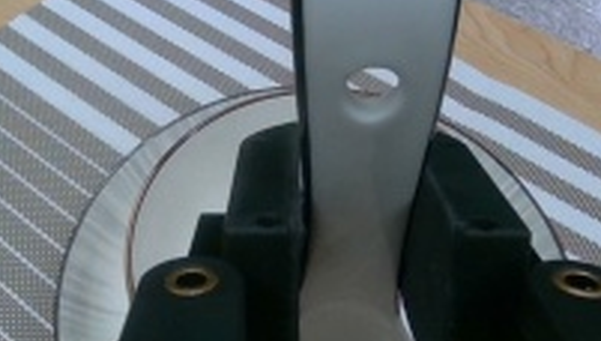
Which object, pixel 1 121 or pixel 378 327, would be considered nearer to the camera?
pixel 378 327

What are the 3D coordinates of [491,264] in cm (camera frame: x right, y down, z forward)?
(2.1, 1.0, 7.3)

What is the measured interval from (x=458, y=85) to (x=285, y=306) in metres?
0.275

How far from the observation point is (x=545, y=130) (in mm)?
315

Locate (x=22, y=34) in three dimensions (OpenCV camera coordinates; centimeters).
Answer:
(-14.8, -7.2, 33.9)

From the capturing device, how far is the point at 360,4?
73mm

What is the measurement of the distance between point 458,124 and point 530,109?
3.9cm

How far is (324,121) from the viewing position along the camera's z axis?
0.272ft

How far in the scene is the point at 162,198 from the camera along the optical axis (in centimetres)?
20.1

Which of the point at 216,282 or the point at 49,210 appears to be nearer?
the point at 216,282

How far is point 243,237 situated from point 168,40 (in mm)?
286

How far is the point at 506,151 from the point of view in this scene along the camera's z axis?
30.7cm

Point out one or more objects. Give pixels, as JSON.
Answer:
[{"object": "white spoon", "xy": [375, 94]}]

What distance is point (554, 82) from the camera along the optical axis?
33.4 cm

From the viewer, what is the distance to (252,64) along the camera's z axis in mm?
333

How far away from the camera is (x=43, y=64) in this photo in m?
0.327

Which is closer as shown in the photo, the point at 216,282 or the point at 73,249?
the point at 216,282
